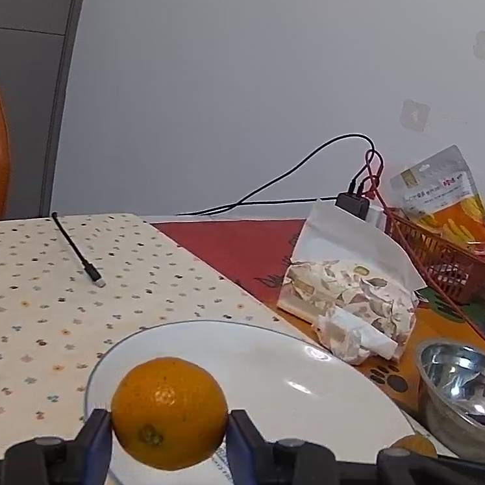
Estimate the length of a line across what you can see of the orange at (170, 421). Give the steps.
Actual span ≈ 3.5 cm
Edge pixels: (155, 359), (182, 468)
Span in the image = √((182 − 155)² + (468 − 359)²) = 112 px
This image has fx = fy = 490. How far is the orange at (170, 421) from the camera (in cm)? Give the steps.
Distance = focal length × actual span ÷ span in the image = 490 × 3.5 ÷ 112 = 15.3 cm
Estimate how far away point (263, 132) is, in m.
1.059
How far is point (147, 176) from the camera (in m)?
1.409
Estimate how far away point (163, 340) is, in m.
0.330
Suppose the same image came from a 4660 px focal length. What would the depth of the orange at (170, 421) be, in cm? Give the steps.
Distance = focal length × actual span ÷ span in the image = 4660 × 3.5 ÷ 112 = 145.6 cm
